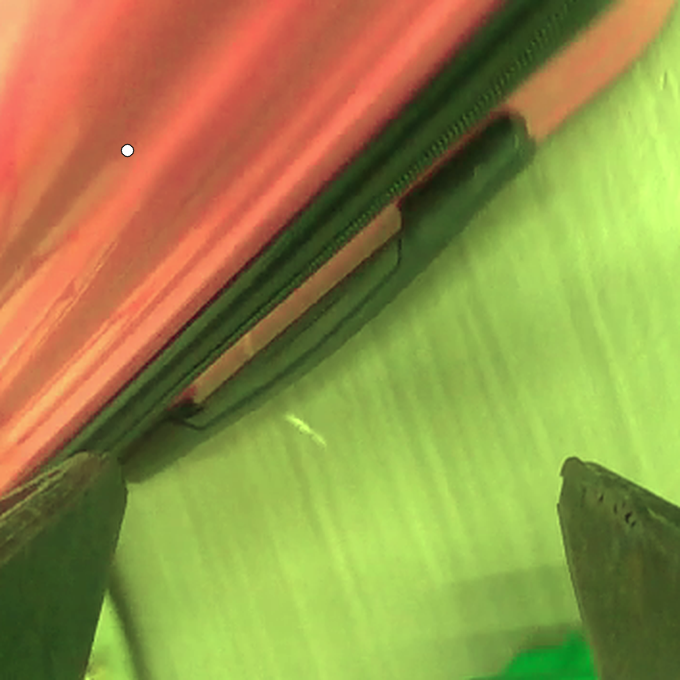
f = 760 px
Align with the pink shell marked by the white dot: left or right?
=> left
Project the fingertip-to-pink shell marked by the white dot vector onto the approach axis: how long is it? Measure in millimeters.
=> 41 mm
